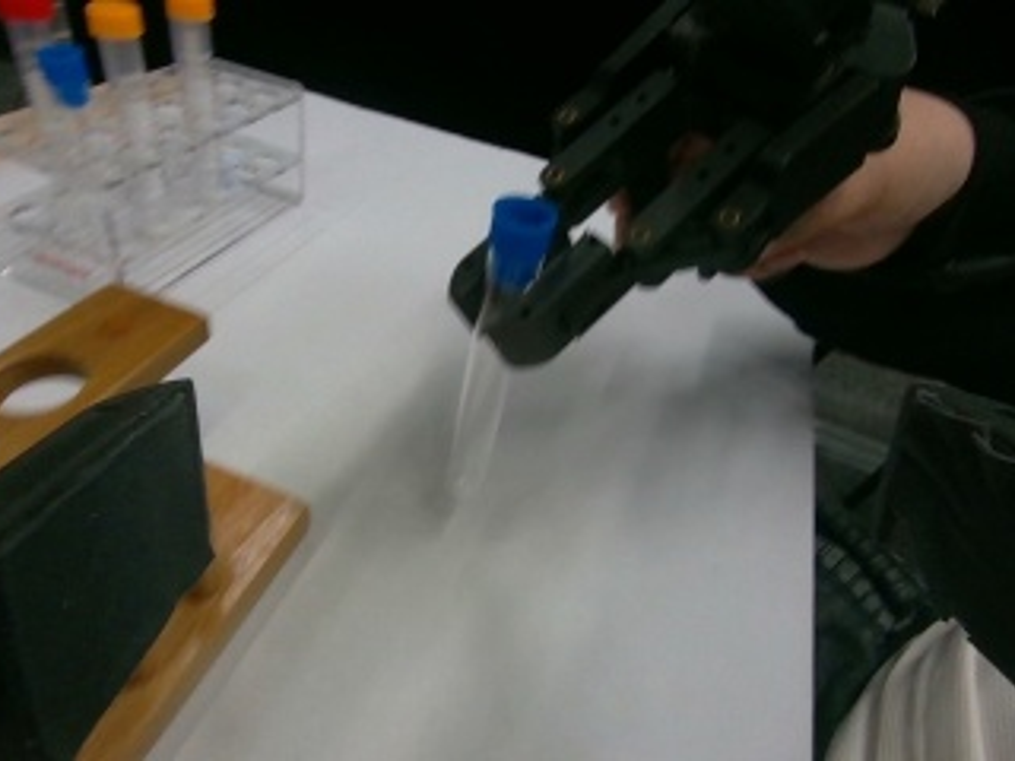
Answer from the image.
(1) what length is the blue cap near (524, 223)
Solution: ~23 millimetres
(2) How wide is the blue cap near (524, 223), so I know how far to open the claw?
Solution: ~16 millimetres
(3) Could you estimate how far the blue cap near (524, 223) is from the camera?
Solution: ~183 millimetres
